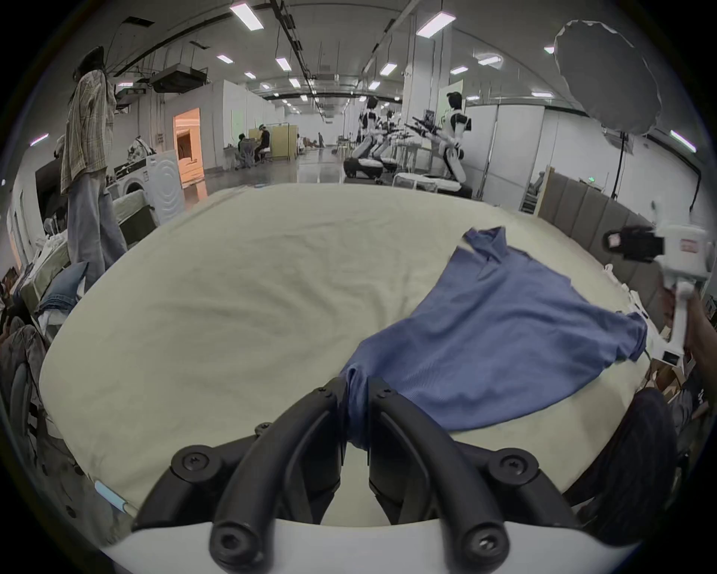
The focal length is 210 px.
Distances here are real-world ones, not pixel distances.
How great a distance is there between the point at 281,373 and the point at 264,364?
0.02 metres

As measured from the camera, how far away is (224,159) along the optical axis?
4988 millimetres

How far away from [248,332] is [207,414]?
4.20 inches

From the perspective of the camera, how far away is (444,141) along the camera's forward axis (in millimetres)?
2042

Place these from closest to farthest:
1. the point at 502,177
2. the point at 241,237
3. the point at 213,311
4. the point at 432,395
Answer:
the point at 432,395, the point at 213,311, the point at 241,237, the point at 502,177

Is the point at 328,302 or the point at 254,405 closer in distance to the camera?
the point at 254,405

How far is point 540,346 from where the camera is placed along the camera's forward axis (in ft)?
0.63

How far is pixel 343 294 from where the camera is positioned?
29.2cm

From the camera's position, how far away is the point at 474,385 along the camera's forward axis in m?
0.16

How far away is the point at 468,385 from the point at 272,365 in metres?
0.19

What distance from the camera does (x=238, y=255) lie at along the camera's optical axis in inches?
14.22

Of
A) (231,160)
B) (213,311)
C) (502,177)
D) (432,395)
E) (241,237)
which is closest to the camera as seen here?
(432,395)

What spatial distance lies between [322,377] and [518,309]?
0.26m

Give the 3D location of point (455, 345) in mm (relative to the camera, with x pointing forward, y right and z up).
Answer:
(195, 98, -57)

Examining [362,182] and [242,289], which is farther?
[362,182]

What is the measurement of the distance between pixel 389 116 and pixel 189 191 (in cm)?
489.5

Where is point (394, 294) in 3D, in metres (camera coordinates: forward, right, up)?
(0.301, 0.052, -0.009)

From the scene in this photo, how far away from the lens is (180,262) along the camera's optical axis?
336 millimetres

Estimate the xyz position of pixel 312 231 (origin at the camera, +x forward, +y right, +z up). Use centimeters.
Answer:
(45.4, -10.4, 12.5)

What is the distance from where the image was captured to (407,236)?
1.535 feet

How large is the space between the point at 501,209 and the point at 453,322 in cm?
112.2

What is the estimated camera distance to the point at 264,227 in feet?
1.54

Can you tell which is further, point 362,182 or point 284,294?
point 362,182
